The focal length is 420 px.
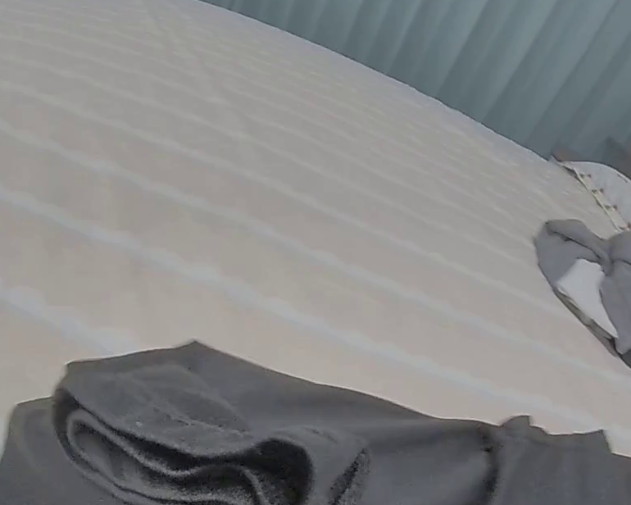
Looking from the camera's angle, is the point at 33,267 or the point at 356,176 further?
the point at 356,176

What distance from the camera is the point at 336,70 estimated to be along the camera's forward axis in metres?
0.941

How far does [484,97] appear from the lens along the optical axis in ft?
4.876

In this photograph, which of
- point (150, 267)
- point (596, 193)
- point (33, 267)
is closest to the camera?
point (33, 267)

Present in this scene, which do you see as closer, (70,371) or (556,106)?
(70,371)

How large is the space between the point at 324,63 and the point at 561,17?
963mm

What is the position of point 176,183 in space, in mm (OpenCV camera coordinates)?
(-115, -60, 346)

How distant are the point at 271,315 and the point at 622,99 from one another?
178.8 cm

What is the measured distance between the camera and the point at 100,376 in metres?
0.163

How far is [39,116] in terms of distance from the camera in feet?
1.149

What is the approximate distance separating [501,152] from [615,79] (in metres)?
0.872

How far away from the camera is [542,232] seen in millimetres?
581

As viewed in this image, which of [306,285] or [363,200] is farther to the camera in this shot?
[363,200]

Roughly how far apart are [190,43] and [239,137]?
0.376m

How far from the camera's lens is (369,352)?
0.280 meters

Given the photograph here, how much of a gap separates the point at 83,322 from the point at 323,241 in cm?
20.7

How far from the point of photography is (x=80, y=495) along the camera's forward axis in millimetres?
133

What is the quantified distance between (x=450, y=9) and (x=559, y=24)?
390 millimetres

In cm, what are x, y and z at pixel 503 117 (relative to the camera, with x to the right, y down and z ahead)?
(70.3, -51.9, 152.3)

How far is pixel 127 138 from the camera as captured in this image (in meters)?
0.373

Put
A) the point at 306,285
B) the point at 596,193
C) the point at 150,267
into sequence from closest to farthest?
the point at 150,267, the point at 306,285, the point at 596,193

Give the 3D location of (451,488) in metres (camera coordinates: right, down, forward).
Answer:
(0.076, 0.125, 0.202)

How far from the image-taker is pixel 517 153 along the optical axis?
1096 mm
